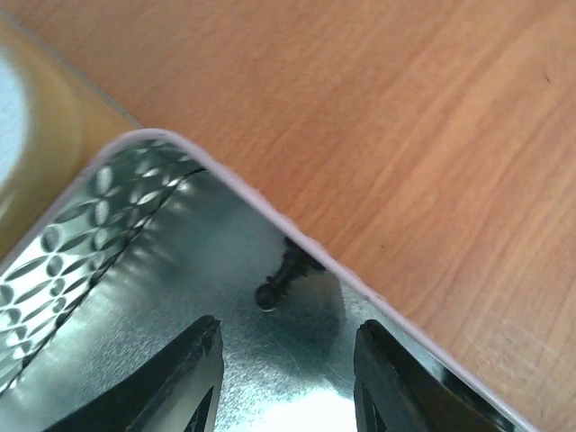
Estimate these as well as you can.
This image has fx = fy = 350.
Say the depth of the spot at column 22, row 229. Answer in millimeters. about 71 millimeters
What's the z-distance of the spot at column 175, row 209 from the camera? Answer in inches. about 4.6 inches
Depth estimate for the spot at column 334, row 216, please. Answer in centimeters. about 11.8 centimeters
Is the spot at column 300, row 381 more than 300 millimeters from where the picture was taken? no
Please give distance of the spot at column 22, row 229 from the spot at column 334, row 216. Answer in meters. about 0.084 meters
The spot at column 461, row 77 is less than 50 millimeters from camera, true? no
